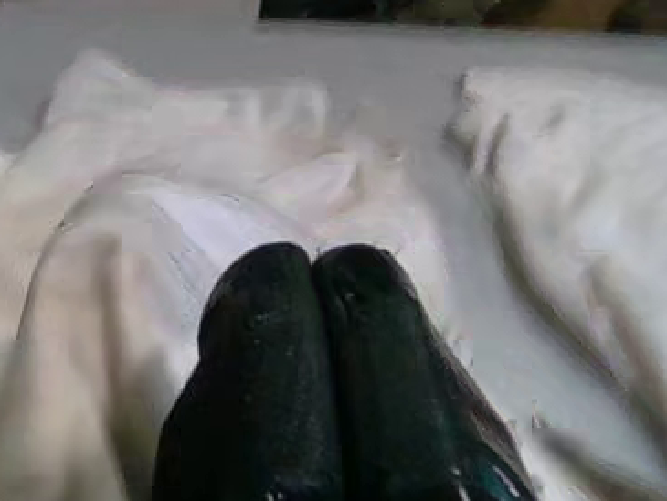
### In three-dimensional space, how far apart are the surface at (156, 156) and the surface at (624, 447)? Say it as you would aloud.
ten inches

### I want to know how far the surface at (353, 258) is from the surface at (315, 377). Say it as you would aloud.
one inch

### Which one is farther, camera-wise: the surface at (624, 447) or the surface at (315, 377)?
the surface at (624, 447)

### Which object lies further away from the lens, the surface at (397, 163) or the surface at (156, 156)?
the surface at (397, 163)

